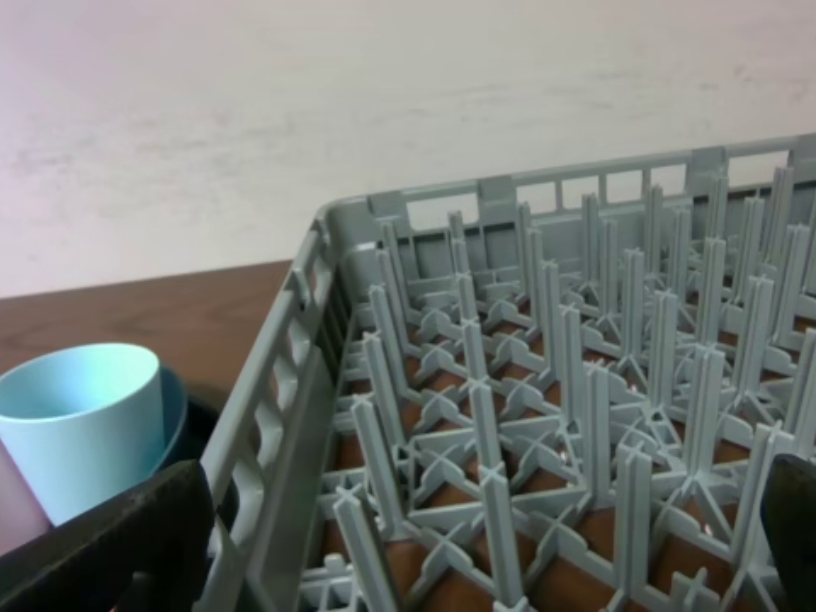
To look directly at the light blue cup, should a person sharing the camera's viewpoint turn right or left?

left

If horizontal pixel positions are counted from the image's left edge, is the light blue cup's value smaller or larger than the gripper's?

smaller

